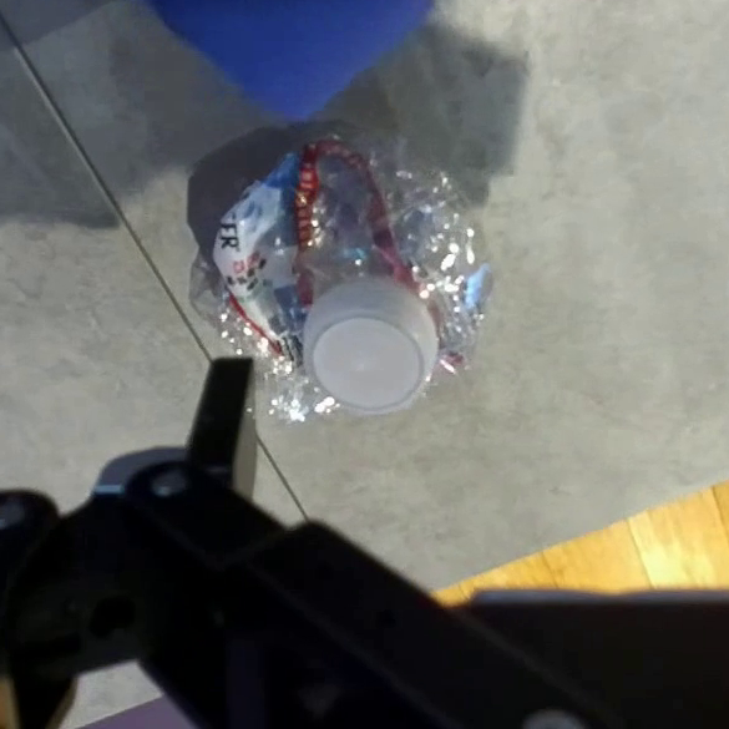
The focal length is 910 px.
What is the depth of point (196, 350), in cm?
25.0
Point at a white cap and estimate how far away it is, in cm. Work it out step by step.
Position in the image: (370, 340)
Opposite edges: (370, 278), (370, 414)
Size in the image = 414 - 278 = 136 px
Physical size ≈ 2.9 cm
Distance from the camera = focal length * physical size / size in the image = 910 * 2.9 / 136 = 19.4 cm
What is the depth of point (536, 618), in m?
0.092
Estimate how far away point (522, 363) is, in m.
0.265
